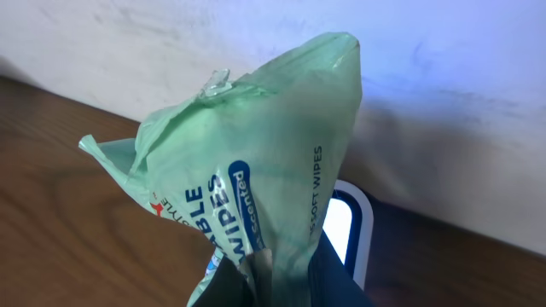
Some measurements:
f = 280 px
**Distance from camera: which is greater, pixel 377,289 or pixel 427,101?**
Pixel 377,289

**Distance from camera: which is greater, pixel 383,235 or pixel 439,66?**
Pixel 383,235

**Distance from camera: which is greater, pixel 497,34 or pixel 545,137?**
Pixel 545,137

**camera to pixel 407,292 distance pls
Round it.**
Roughly 0.22 meters

